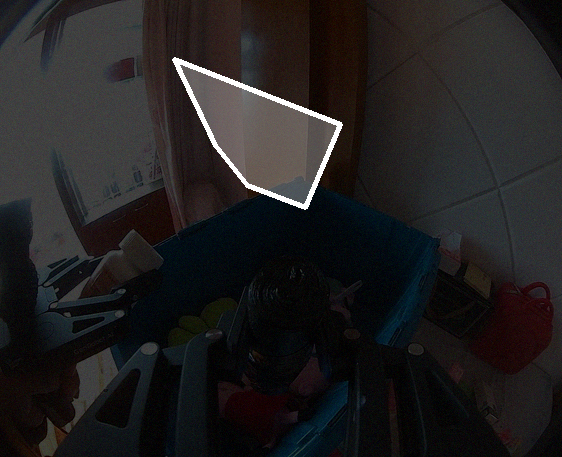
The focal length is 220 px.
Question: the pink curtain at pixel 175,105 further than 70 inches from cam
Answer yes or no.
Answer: no

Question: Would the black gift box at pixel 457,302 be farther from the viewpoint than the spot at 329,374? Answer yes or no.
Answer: yes

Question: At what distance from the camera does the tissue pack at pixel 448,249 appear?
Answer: about 17 inches

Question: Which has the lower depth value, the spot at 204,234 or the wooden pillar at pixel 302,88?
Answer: the spot at 204,234

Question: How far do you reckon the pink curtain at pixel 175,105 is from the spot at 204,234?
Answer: about 37 inches

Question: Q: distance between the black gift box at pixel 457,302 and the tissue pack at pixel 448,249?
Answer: about 6 inches

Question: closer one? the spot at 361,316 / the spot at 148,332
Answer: the spot at 148,332

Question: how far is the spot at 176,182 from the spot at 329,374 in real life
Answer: about 48 inches

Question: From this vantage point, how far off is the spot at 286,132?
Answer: about 24 inches

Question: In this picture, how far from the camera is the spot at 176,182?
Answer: about 42 inches

